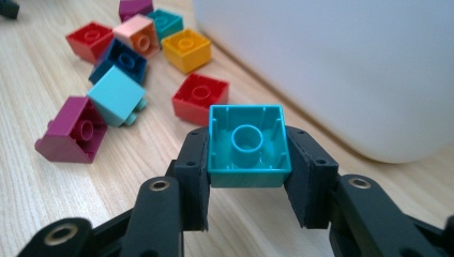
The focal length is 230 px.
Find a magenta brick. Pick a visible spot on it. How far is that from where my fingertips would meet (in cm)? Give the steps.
Where the fingertips would meet: pixel (245, 142), depth ≈ 11.2 cm
Magenta brick: pixel (70, 141), depth ≈ 13.5 cm
Forward = object depth − fingertip depth = 13.5 − 11.2 = 2.3 cm
Right of the fingertips ≈ -10.0 cm
Down from the fingertips ≈ 0.1 cm
Total distance = √(forward² + right² + down²) = √(2.3² + (-10.0)² + 0.1²) = 10.3 cm
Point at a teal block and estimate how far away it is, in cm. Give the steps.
Position in the image: (236, 157)
Edge pixels: (249, 105), (249, 186)
Span in pixels = 186 − 105 = 81 px
Real span ≈ 3.5 cm
Distance = focal length × real span ÷ span in pixels = 230 × 3.5 ÷ 81 = 9.9 cm
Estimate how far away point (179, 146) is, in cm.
16.4
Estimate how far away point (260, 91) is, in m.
0.200
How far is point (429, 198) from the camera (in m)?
0.145
